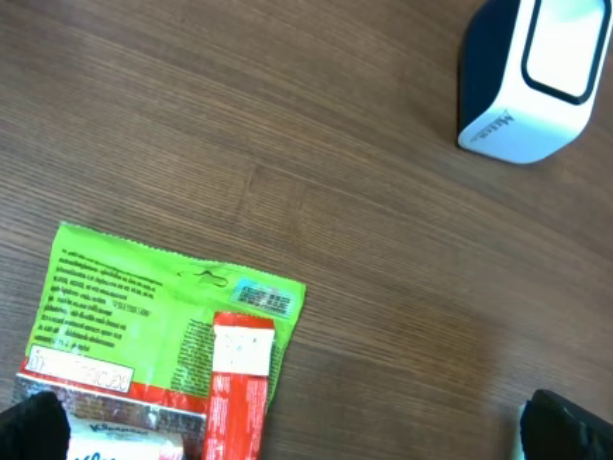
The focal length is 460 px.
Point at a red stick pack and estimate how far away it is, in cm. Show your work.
Position in the image: (244, 332)
Edges: (209, 409), (263, 414)
Size in the image = √((263 − 209)² + (414 − 409)²) = 54 px
Physical size ≈ 2.8 cm
Distance = focal length × physical size ÷ size in the image = 460 × 2.8 ÷ 54 = 23.9 cm
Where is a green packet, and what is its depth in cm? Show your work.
Position in the image: (121, 337)
Edges: (145, 402), (181, 254)
Size in the image = √((181 − 145)² + (402 − 254)²) = 152 px
Physical size ≈ 7.6 cm
Distance = focal length × physical size ÷ size in the image = 460 × 7.6 ÷ 152 = 23.0 cm
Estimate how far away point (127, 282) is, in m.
0.236
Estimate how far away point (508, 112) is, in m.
0.327
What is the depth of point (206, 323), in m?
0.250
